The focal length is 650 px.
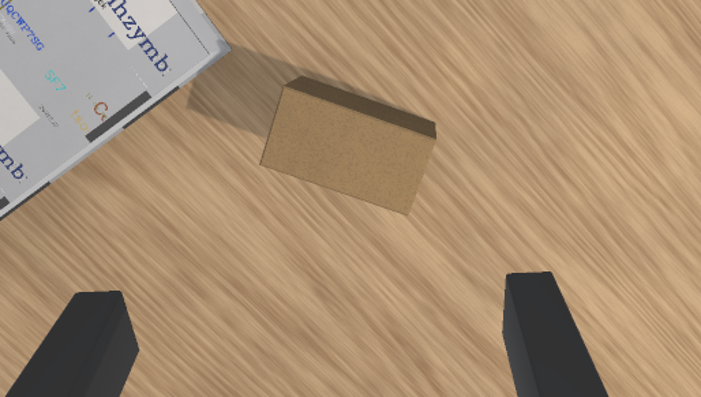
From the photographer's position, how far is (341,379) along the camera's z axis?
33.5 centimetres

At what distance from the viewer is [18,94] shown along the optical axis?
277 millimetres

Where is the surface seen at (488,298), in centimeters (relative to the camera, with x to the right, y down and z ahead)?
(6.7, 4.8, 31.4)

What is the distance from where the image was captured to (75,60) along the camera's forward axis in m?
0.270

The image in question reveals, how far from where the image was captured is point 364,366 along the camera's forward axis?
332 millimetres

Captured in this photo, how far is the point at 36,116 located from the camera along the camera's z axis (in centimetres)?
27.9

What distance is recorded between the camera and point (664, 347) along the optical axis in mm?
311

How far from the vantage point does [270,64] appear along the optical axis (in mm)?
294

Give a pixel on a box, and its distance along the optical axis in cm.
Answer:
(349, 143), 25.7 cm

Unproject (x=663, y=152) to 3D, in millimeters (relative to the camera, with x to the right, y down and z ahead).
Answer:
(142, -21, 284)

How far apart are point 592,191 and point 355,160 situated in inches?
4.55

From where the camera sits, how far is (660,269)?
30.0cm

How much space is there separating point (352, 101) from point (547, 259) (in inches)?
4.76
